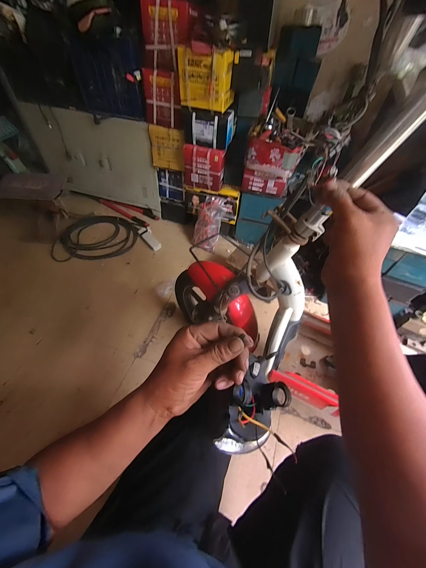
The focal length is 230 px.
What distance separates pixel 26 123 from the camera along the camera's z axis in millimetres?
1416

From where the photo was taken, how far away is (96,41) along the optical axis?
984 millimetres

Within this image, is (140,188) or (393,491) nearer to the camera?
(393,491)

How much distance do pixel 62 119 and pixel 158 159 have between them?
63.5 centimetres

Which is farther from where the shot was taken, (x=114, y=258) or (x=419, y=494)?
(x=114, y=258)

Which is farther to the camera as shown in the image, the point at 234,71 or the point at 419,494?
the point at 234,71

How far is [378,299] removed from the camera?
24.8 cm

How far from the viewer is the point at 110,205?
1.66 m

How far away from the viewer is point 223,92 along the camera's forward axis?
0.94m

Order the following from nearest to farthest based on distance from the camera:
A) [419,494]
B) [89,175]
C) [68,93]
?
[419,494]
[68,93]
[89,175]

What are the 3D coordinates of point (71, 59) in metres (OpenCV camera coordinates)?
(-0.674, -1.069, 1.094)

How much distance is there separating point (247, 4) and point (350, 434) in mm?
1488

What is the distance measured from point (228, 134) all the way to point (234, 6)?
2.081ft

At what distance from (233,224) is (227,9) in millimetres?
999

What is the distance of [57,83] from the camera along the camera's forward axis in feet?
3.92

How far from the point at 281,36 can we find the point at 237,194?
73.7cm

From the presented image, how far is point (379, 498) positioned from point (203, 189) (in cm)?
128.2

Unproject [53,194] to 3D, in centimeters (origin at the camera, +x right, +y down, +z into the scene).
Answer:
(-87.0, -48.5, 125.4)

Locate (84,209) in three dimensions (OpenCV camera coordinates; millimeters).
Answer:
(-883, -508, 1579)

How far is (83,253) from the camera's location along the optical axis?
130.9cm

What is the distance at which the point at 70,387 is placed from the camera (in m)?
0.88

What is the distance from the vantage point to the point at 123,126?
1247 mm

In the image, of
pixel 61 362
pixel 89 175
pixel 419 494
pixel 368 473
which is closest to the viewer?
pixel 419 494
